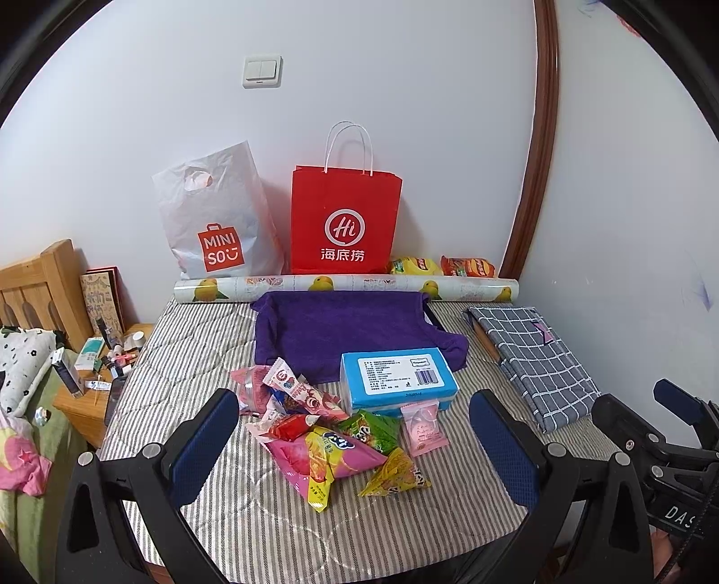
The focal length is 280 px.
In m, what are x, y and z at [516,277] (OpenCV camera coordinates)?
(0.552, -0.117, 0.824)

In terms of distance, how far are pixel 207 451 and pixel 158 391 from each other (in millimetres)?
383

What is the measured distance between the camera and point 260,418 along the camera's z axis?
13.52 inches

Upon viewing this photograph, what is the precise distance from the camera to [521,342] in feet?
1.70

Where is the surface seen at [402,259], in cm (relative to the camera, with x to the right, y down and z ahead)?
(12.5, -13.6, 70.2)

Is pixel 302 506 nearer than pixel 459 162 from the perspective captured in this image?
Yes

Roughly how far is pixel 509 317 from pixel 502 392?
22.7 centimetres

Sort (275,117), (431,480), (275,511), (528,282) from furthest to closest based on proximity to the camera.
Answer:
(528,282) → (275,117) → (431,480) → (275,511)

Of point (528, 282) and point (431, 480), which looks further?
point (528, 282)

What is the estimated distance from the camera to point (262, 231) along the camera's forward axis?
52.5cm

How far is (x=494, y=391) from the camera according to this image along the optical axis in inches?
17.06

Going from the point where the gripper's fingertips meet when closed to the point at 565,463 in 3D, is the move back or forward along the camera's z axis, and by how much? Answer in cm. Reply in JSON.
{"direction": "back", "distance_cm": 7.6}

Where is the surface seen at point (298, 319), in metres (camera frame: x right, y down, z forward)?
(-0.111, 0.015, 0.534)

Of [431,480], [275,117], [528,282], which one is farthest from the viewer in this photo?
[528,282]

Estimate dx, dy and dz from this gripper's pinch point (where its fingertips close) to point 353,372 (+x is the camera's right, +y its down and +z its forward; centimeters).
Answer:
(-0.1, 4.7, 23.7)

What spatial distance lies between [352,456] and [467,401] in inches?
9.39

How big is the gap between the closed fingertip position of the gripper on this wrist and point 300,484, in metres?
0.22

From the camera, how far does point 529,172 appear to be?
65.3 cm

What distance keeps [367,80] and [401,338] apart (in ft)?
1.98

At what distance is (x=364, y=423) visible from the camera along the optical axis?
12.25 inches

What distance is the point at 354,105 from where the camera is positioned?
519 mm

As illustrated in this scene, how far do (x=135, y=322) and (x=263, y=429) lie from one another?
75.3 cm

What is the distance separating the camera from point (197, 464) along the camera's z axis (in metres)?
0.07

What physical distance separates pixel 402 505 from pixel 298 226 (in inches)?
20.77

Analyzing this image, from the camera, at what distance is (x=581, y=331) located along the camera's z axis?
56.3cm

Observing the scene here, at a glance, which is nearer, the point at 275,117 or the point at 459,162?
the point at 275,117

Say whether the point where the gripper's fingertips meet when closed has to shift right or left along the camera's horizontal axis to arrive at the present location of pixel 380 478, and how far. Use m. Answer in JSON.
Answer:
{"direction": "right", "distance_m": 0.028}
